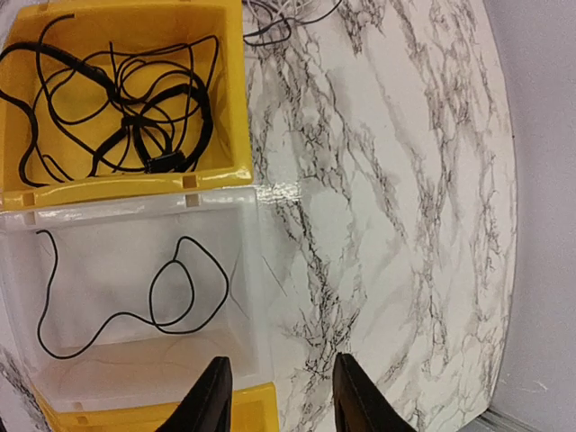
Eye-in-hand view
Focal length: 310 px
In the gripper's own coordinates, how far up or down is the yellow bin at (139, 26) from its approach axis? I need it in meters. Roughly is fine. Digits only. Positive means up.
0.12
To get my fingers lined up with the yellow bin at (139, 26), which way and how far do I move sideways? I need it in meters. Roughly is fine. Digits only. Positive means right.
-0.09
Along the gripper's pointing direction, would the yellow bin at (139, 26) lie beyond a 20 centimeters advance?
no
